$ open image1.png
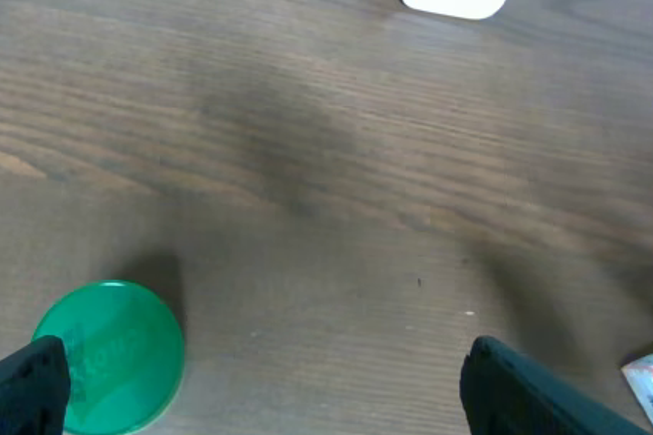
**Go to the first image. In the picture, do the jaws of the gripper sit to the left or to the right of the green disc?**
right

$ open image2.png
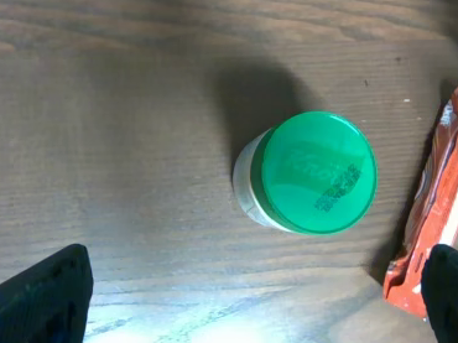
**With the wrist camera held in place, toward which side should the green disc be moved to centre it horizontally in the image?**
left

